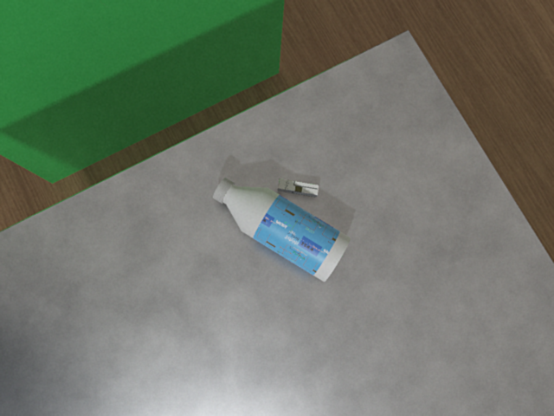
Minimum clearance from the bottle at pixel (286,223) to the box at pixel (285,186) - 1.3 cm
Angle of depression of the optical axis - 79°
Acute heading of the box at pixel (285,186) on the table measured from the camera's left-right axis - 9°
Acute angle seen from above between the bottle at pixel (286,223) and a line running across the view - 31°
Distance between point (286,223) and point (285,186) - 7.2 cm
